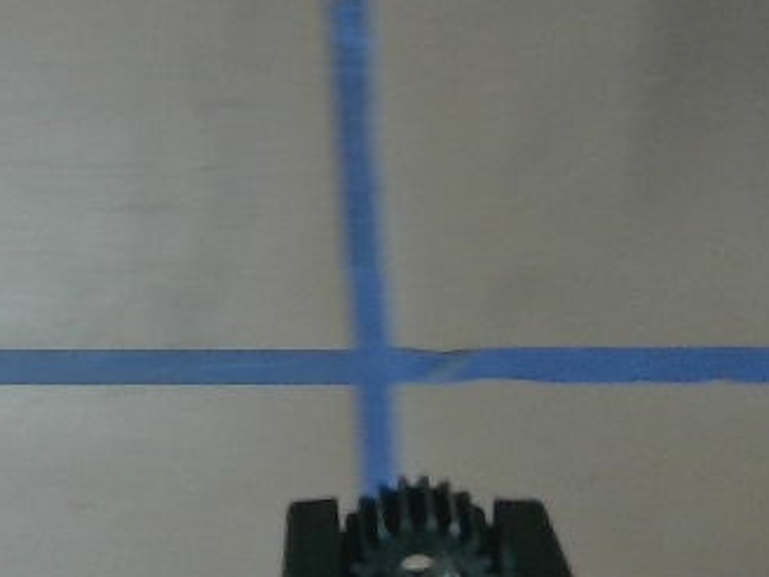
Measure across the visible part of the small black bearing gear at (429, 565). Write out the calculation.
Actual size ≈ 1.9 cm
Edges: (345, 571), (492, 561)
Size in the image = √((492 − 345)² + (571 − 561)²) = 147 px
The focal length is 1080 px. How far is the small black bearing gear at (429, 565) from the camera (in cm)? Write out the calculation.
Depth = focal length × actual size / size in the image = 1080 × 1.9 / 147 = 14.0 cm
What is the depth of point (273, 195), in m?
0.259
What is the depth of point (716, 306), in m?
0.260
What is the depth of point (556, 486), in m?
0.277
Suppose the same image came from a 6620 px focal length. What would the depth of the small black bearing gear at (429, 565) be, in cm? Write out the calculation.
Depth = focal length × actual size / size in the image = 6620 × 1.9 / 147 = 85.6 cm
